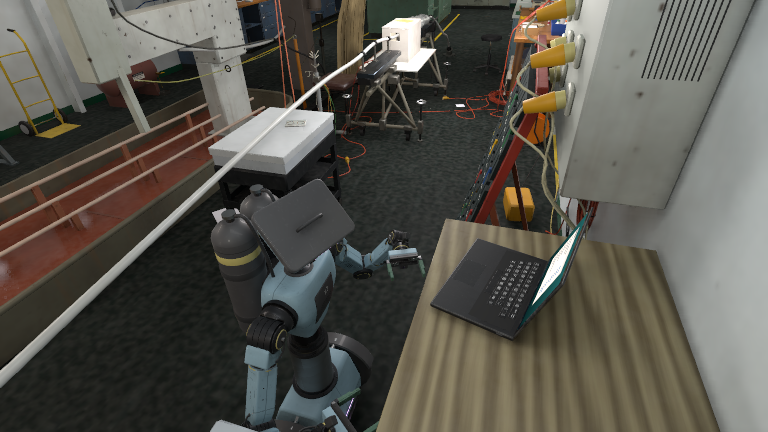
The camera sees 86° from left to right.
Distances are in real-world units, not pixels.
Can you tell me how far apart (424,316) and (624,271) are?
1.999 feet

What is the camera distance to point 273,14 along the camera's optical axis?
878.7 cm

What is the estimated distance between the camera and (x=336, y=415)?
1149 millimetres

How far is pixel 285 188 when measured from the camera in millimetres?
2637

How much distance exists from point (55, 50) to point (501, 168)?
6195 mm

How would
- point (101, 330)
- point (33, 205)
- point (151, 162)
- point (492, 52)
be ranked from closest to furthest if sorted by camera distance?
point (101, 330), point (33, 205), point (151, 162), point (492, 52)

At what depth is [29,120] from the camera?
497.3 cm

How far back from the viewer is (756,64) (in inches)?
34.88

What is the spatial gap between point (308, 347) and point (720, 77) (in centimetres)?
151.7

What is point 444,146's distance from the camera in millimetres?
4551

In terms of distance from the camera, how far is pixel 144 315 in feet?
8.575

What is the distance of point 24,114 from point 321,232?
598.9cm

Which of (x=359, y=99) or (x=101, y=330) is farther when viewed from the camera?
(x=359, y=99)

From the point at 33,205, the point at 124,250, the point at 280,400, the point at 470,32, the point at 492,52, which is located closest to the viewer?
the point at 280,400

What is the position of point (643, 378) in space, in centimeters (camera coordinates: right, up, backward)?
(57.1, -35.8, -90.8)

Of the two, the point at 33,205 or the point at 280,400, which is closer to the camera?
the point at 280,400

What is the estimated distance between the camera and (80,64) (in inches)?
109.87

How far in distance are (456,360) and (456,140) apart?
395.5 cm

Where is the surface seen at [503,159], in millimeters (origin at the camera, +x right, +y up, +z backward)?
(482, 228, -1665)

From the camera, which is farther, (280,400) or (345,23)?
(345,23)

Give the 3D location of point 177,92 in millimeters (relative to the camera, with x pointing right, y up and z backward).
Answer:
(-3191, 1909, -6376)

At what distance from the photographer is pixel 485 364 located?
0.947 metres

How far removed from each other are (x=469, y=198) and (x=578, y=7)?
1.165 m
